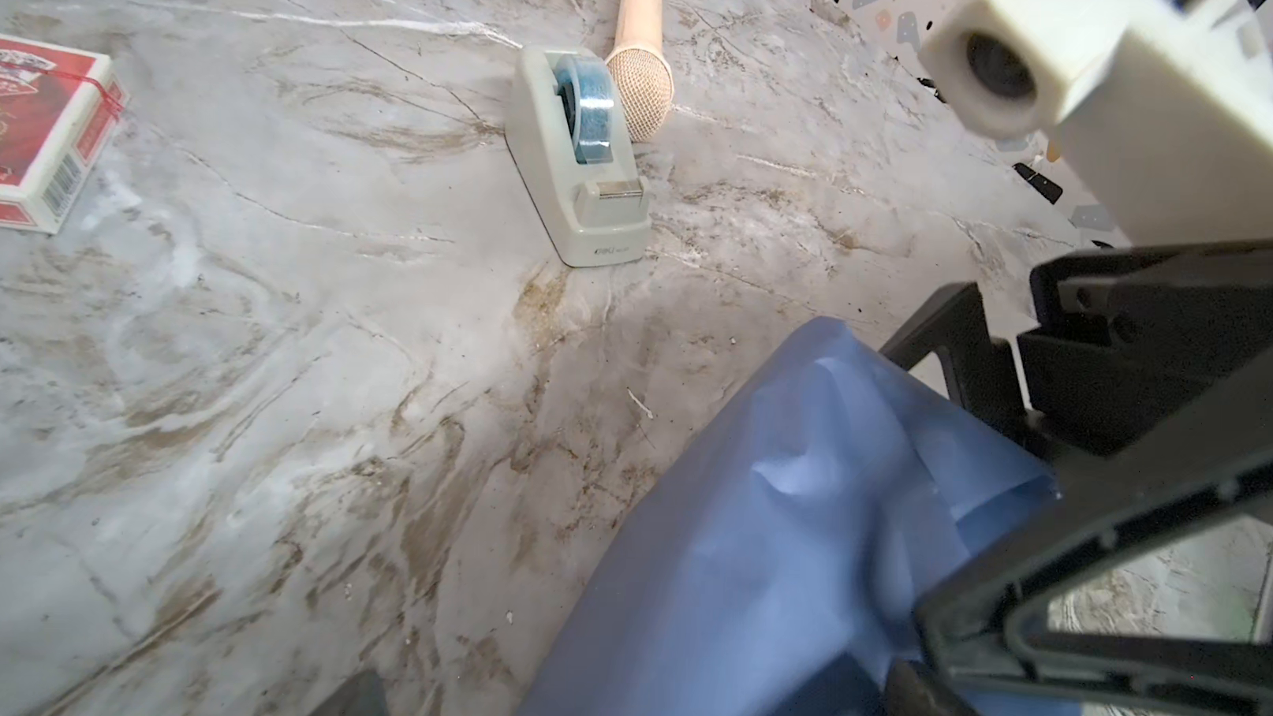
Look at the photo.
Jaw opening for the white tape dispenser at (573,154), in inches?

2.6

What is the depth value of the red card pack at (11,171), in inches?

8.2

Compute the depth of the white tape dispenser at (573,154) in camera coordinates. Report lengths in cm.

28.6

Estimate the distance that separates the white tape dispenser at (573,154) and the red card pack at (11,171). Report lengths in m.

0.229

